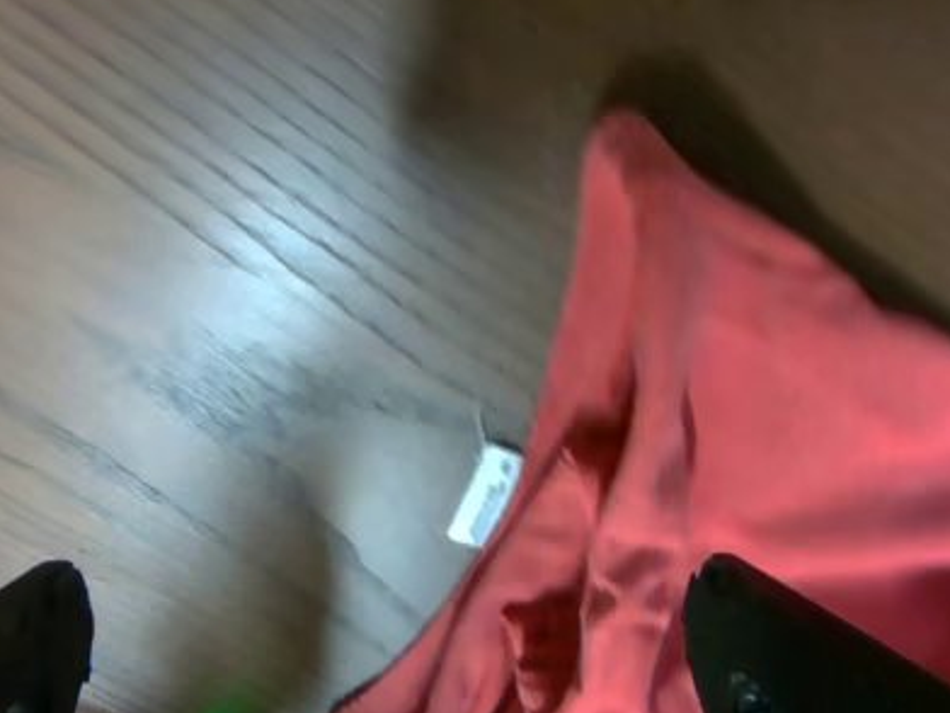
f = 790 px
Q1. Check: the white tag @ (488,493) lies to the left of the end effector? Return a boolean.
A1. false

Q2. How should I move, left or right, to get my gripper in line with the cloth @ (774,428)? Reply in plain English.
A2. To grasp the cloth @ (774,428), the jaws have to slide right.

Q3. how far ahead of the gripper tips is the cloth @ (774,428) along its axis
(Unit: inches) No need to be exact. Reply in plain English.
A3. Along the gripper's pointing direction, the cloth @ (774,428) lies ahead of the fingertips by 4 inches.

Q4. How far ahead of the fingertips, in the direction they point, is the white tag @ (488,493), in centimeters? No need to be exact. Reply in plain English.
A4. Only counting the approach direction, the white tag @ (488,493) is forward of the fingertip plane by 10 centimeters.

